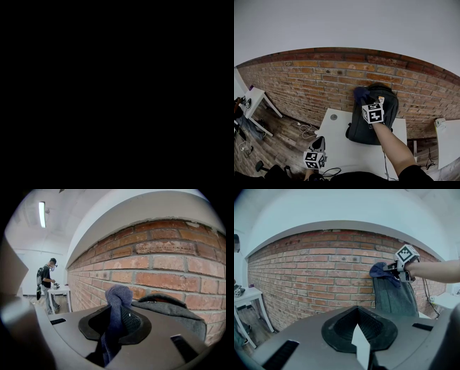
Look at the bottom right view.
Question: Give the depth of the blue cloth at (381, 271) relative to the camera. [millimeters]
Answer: 323

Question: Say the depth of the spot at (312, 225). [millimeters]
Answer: 329

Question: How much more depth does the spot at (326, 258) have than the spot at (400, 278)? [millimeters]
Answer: 233

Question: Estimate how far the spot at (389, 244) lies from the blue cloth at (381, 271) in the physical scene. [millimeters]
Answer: 321

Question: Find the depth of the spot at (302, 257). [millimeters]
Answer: 467

